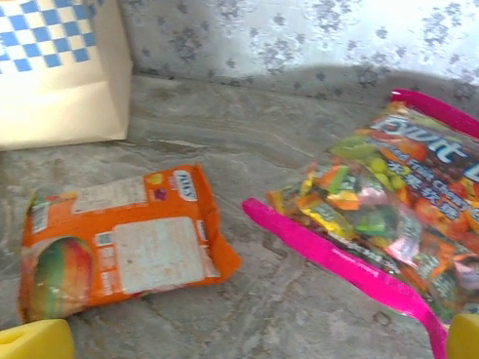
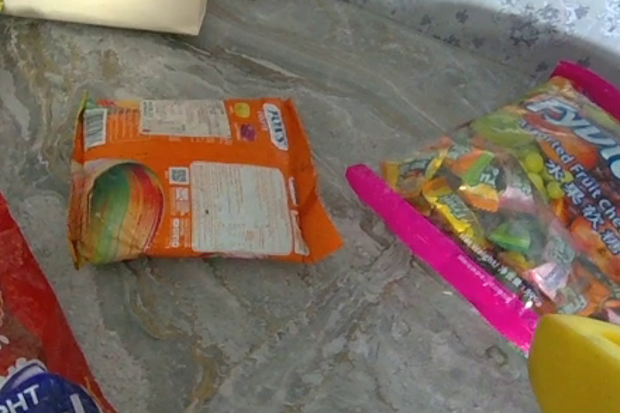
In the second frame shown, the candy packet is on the left.
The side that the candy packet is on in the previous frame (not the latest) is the left.
